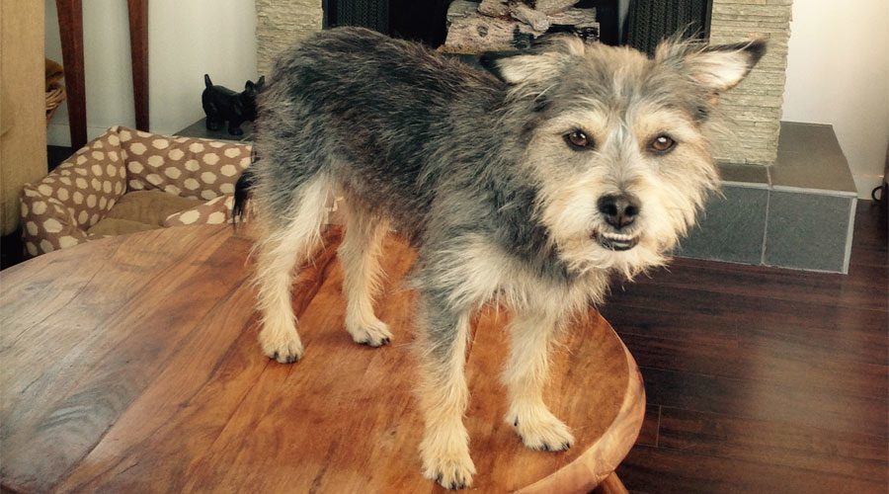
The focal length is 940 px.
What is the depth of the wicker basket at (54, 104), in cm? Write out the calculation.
Edge pixels: (64, 85), (46, 123)
Real size: about 16.6 cm
Size in pixels = sqrt((64 - 46)^2 + (123 - 85)^2) = 42 px
Depth = focal length * real size / size in pixels = 940 * 16.6 / 42 = 371.5 cm
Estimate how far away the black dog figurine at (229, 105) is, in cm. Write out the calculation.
Edge pixels: (202, 105), (257, 105)
Real size: about 21.2 cm
Size in pixels = 257 - 202 = 55 px
Depth = focal length * real size / size in pixels = 940 * 21.2 / 55 = 362.3 cm
